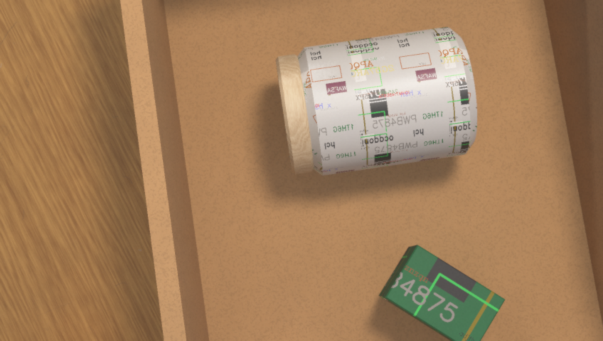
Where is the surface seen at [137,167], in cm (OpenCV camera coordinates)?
(-11.8, -0.2, 66.0)

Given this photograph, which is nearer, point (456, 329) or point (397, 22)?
point (456, 329)

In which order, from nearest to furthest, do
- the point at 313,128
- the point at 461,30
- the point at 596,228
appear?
the point at 313,128
the point at 596,228
the point at 461,30

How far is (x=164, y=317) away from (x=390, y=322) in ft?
0.60

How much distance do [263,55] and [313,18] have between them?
0.05 m

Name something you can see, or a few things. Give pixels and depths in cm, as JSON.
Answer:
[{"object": "box", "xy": [441, 296], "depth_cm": 59.1}]

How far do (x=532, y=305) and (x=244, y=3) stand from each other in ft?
0.98

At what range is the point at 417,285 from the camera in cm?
59.1

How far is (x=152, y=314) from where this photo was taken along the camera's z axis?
2.128ft

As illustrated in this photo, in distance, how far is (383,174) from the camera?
0.66m

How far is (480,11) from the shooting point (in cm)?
66.8

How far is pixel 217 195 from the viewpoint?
65.3 cm

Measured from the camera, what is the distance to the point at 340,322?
2.111 ft

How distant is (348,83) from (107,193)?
201mm

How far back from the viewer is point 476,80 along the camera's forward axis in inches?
26.06

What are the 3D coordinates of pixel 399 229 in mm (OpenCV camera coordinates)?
(69, 42, 650)

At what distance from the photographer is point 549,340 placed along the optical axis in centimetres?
64.2

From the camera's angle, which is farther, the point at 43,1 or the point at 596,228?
the point at 43,1
